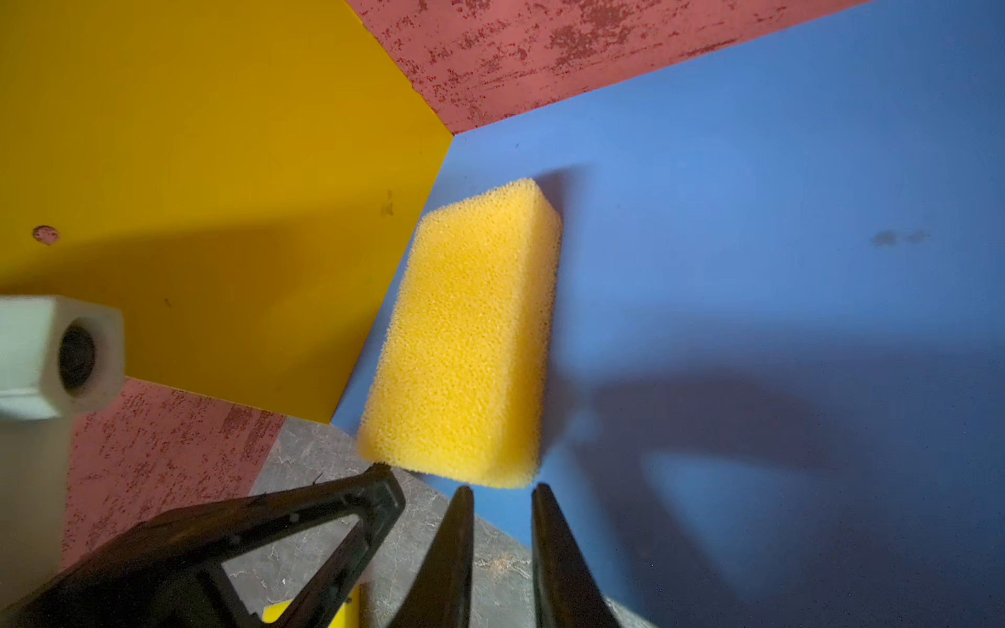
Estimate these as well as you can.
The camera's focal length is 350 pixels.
- Need to know how long the small yellow sponge is before moving on. (Unit: inches) Leave out the unit.
= 4.3
- How far does the camera sit from the small yellow sponge? (Unit: inches) Leave out the unit.
= 4.8
